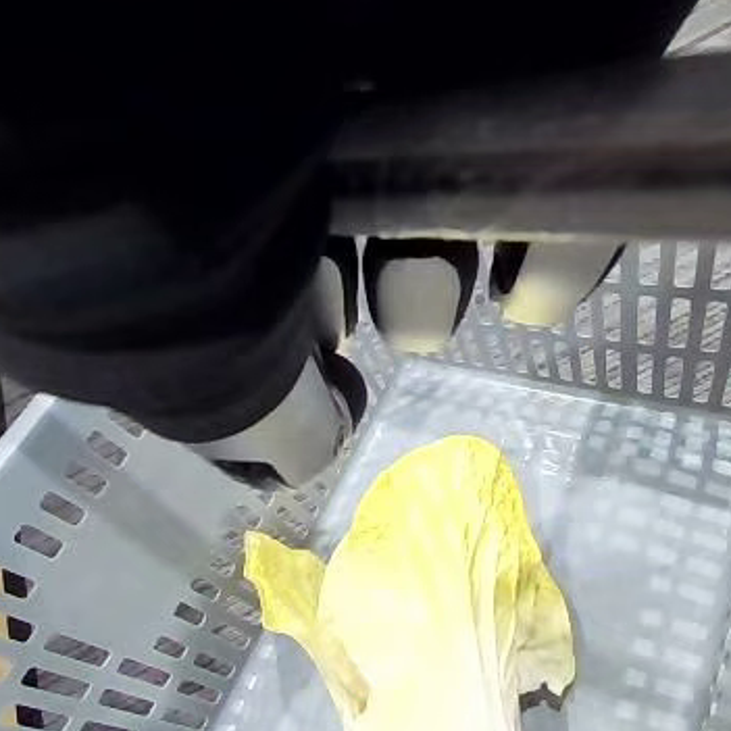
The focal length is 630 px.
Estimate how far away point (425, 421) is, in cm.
38.3
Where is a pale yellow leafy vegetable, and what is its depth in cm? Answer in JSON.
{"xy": [444, 573], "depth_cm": 27.5}
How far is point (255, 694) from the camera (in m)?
0.337
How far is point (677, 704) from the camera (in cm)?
27.2
